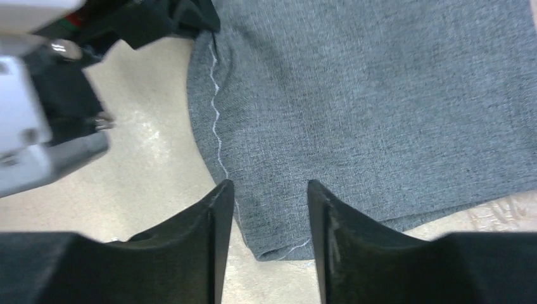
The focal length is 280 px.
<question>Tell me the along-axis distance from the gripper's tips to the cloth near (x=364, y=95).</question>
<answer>0.086 metres.</answer>
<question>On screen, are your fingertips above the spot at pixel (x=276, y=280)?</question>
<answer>Yes.</answer>
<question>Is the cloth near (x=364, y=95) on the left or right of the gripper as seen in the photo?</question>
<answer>Right.</answer>
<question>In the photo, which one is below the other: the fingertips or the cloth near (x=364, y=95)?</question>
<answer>The fingertips.</answer>
